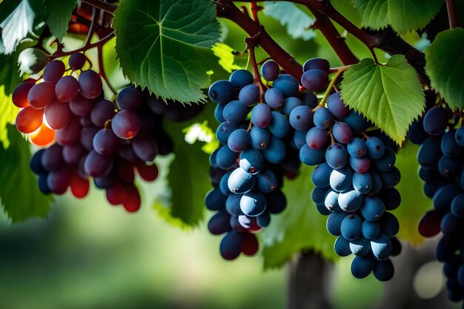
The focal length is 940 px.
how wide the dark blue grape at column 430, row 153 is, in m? about 0.017 m
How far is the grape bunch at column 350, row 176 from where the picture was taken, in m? about 0.649 m
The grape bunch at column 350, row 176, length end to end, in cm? about 16.0 cm
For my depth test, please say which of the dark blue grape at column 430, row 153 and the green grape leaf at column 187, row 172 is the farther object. the green grape leaf
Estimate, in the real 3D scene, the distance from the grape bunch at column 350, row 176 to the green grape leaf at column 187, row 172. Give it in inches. about 9.7 in
